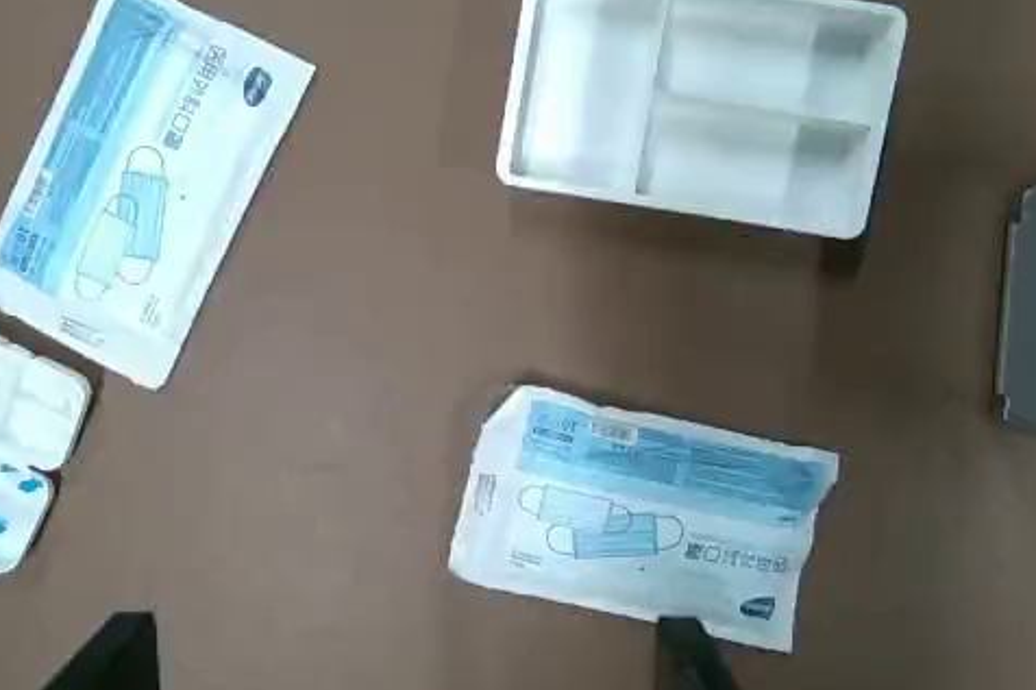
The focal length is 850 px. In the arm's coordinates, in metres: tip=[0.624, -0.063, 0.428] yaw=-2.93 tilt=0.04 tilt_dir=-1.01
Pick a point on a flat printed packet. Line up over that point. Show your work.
Flat printed packet: pixel (643, 516)
Spot straight below the gripper: (464, 375)
Gap right in the picture ~ 0.121 m
Gap up in the picture ~ -0.094 m
Picture right, in the arm's axes = (cos(yaw), sin(yaw)) = (cos(-2.93), sin(-2.93)) = (-0.978, -0.210)
Picture up, in the arm's axes = (-sin(yaw), cos(yaw)) = (0.210, -0.978)
Move = gap right * picture right + gap up * picture up = 0.121 * (-0.978, -0.210) + (-0.094) * (0.210, -0.978) = (-0.138, 0.067) m
Target = tip + move = (0.624, -0.063) + (-0.138, 0.067) = (0.486, 0.004) m
Distance to move = sqrt((-0.138)**2 + 0.067**2) = 0.153 m
Lined up to begin with (within 0.02 m)? 0.153 >= 0.02, so no
